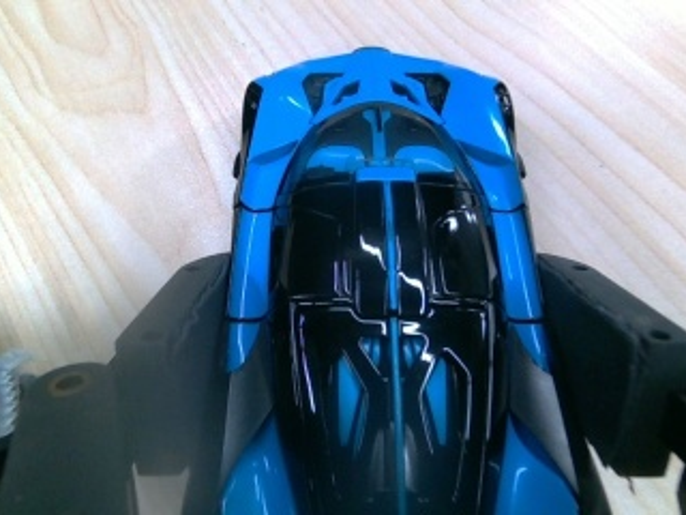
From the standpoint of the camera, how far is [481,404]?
0.229 feet

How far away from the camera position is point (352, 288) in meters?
0.07

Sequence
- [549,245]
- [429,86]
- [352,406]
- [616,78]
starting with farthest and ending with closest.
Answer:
[616,78] > [549,245] > [429,86] > [352,406]

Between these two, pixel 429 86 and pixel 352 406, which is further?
pixel 429 86

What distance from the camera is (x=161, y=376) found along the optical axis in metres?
0.06

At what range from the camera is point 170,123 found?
0.14 metres

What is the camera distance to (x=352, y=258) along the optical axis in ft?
0.25

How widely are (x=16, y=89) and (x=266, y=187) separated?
115 mm

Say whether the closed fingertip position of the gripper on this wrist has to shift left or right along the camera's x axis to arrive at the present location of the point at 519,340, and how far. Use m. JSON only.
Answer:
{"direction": "right", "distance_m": 0.022}

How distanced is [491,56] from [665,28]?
6.1 centimetres

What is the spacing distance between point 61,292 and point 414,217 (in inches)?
3.79

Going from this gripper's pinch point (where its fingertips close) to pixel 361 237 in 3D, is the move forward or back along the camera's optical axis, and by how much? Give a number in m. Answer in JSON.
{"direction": "back", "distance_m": 0.035}

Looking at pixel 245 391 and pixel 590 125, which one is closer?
pixel 245 391

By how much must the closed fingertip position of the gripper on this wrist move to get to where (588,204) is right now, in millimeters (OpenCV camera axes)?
(61, -23, 18)

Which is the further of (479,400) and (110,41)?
(110,41)

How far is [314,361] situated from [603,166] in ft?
0.36

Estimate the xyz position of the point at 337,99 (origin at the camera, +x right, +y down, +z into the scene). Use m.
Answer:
(-0.001, -0.034, 0.099)

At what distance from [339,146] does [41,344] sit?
3.52 inches

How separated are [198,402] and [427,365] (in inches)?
1.38

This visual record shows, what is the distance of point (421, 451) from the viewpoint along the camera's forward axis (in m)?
0.07

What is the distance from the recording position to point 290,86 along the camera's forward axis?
10.3 centimetres

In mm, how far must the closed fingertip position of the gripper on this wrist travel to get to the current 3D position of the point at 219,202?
52

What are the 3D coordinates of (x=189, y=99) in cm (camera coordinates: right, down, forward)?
(-4.8, -4.9, 14.5)

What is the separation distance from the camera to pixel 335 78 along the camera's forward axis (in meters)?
0.10

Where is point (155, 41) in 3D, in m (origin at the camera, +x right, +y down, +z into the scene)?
(-0.063, -0.073, 0.155)

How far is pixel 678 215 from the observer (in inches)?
5.07

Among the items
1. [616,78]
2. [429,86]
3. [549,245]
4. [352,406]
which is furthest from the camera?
[616,78]
